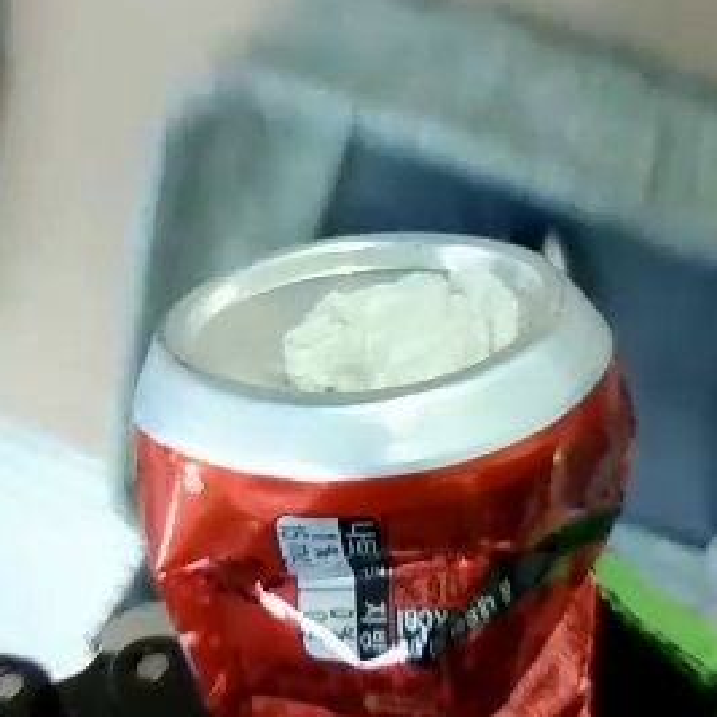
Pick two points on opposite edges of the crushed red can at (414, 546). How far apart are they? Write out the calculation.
True span ≈ 4.6 cm
Edge pixels: (149, 546), (600, 546)
Span in pixels = 600 − 149 = 451 px
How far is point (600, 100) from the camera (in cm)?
26.9
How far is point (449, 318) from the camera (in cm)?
10.3
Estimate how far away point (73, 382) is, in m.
0.453
